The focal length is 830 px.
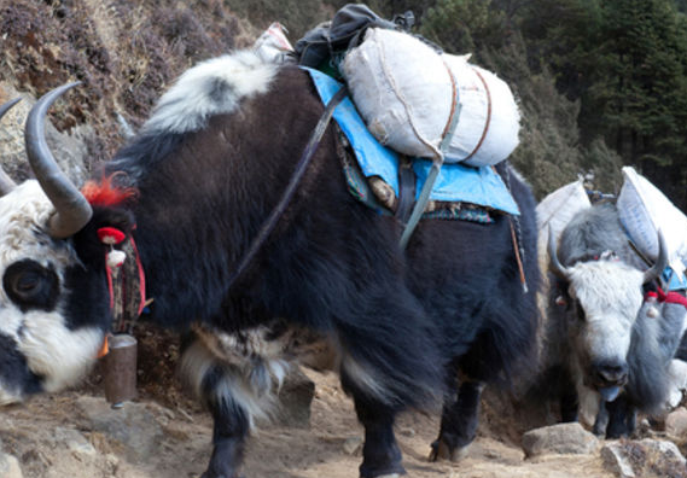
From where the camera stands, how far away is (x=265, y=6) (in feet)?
34.6

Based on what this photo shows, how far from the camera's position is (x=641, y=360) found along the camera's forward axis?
4663 mm

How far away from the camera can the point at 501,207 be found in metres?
3.39

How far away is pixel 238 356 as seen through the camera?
2.97m

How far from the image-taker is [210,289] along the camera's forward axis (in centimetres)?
274

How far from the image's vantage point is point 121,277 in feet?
8.49

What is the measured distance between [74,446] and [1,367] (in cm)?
62

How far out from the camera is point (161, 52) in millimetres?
5390

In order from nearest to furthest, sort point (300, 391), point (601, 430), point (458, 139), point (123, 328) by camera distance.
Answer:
point (123, 328) < point (458, 139) < point (300, 391) < point (601, 430)

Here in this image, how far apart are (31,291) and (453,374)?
2.02m

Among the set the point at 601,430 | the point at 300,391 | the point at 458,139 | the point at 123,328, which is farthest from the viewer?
the point at 601,430

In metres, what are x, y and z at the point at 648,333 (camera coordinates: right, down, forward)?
(1.72, 0.54, 4.70)

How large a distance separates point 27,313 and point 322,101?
4.16ft

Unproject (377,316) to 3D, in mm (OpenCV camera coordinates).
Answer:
(118, 272, 2909)

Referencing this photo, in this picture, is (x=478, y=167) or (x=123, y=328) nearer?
(x=123, y=328)

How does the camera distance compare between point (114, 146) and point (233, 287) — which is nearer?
point (233, 287)

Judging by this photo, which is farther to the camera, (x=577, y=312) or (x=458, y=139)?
(x=577, y=312)

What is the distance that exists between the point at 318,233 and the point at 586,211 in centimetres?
276

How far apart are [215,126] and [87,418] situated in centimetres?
134

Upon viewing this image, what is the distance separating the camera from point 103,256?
101 inches

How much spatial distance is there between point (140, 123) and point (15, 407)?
229 cm

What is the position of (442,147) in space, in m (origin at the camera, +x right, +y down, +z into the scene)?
(0.37, -0.34, 3.13)

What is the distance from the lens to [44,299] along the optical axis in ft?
8.28
